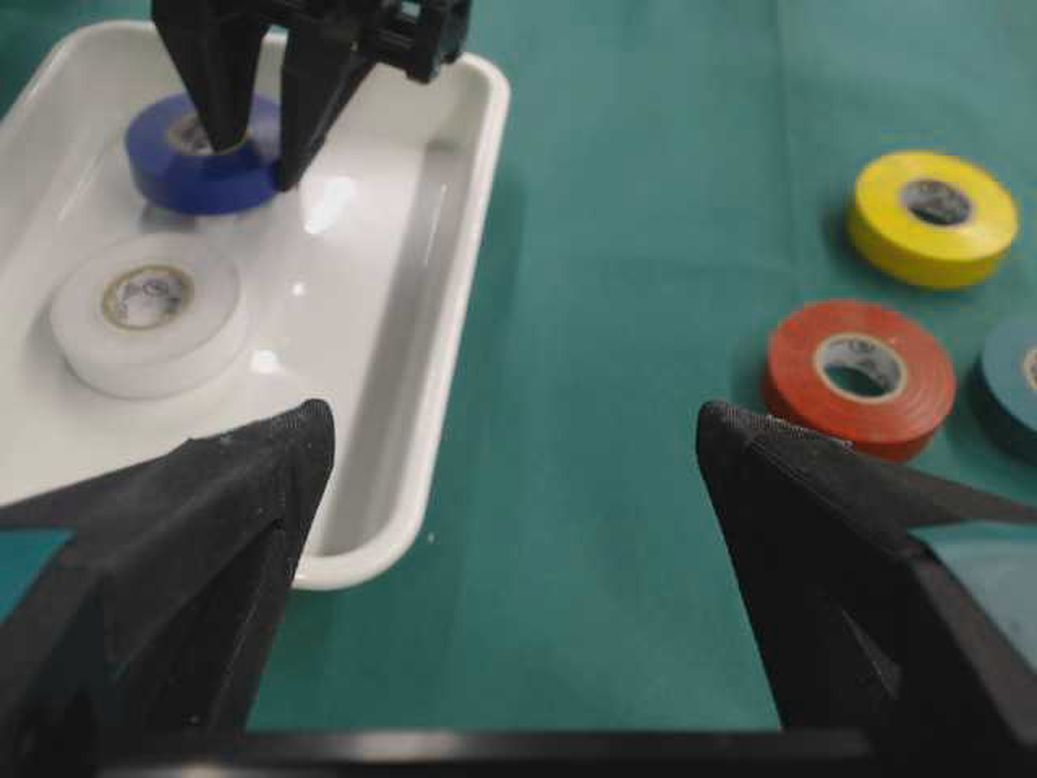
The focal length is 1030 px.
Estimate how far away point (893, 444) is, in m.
0.40
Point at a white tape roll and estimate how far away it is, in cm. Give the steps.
Position in the image: (149, 320)
Endpoints: (62, 346), (242, 286)
Size in the image = sqrt((242 - 62)**2 + (346 - 286)**2) = 190 px
Physical size ~ 7.4 cm
Distance from the camera = focal length * physical size / size in the image = 1030 * 7.4 / 190 = 40.1 cm
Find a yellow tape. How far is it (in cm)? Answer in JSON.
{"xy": [934, 219], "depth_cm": 50.3}
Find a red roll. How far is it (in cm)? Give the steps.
Position in the image: (872, 341)
Endpoints: (770, 337), (949, 410)
Size in the image = sqrt((949 - 770)**2 + (410 - 337)**2) = 193 px
Physical size ~ 7.5 cm
Distance from the camera = focal length * physical size / size in the image = 1030 * 7.5 / 193 = 40.0 cm
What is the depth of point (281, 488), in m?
0.14
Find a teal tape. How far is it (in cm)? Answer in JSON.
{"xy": [1010, 352], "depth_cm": 42.8}
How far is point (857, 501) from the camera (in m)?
0.11
